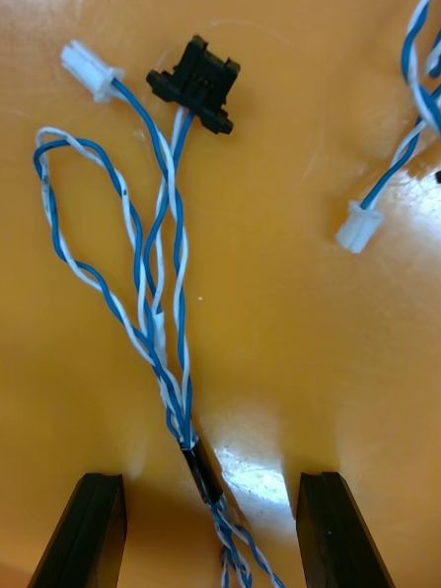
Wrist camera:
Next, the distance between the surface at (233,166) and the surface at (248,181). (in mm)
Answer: 4 mm
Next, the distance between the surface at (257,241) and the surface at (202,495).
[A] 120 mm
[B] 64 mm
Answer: B
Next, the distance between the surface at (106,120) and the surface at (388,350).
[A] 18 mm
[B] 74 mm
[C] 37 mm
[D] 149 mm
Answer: B
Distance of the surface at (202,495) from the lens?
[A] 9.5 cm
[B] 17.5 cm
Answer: A
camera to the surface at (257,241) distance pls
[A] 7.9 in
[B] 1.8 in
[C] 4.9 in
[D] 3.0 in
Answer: D
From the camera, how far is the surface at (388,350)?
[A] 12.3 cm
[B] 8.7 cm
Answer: B
